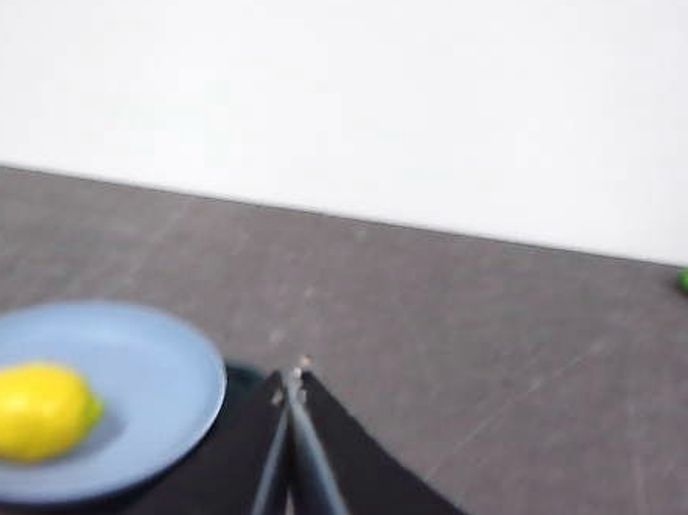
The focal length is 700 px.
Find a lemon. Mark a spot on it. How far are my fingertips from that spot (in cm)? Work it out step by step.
Where the fingertips would meet: pixel (296, 421), depth ≈ 12.3 cm
Lemon: pixel (30, 411), depth ≈ 40.3 cm
Forward = object depth − fingertip depth = 40.3 − 12.3 = 28.0 cm
Right of the fingertips ≈ -15.0 cm
Down from the fingertips ≈ 6.1 cm
Total distance = √(forward² + right² + down²) = √(28.0² + (-15.0)² + 6.1²) = 32.3 cm
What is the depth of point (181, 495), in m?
0.09
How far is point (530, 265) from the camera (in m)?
0.76
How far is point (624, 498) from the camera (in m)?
0.46
